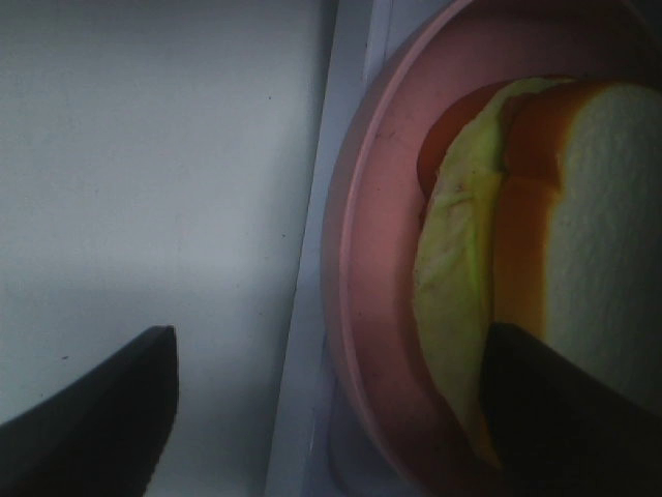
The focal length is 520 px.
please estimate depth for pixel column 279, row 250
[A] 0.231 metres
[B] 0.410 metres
[A]
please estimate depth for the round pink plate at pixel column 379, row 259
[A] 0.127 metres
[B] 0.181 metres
[B]
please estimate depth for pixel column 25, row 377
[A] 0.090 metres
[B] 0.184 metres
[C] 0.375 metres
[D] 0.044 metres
[B]
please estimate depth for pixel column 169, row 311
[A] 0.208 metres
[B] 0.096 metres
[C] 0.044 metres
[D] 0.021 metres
[A]
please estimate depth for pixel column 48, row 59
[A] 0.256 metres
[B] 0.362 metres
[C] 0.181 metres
[C]
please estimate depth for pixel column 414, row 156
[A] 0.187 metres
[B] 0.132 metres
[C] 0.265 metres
[A]
